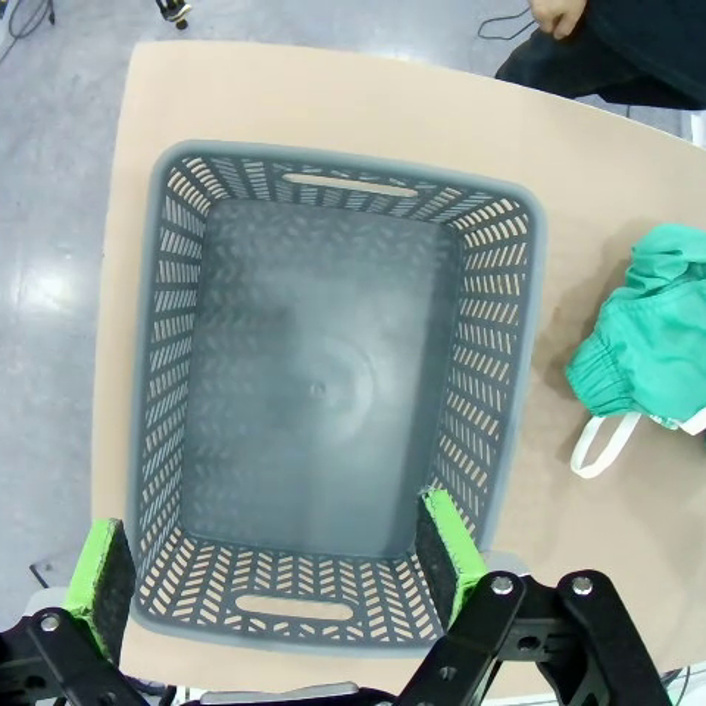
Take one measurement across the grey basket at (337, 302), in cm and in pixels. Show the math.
Actual size ≈ 22.0 cm
Edge pixels: (136, 383), (517, 419)
Size in the image = √((517 − 136)² + (419 − 383)²) = 383 px
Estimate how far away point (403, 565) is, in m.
0.417
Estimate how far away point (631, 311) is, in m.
0.335
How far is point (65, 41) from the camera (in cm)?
118.8
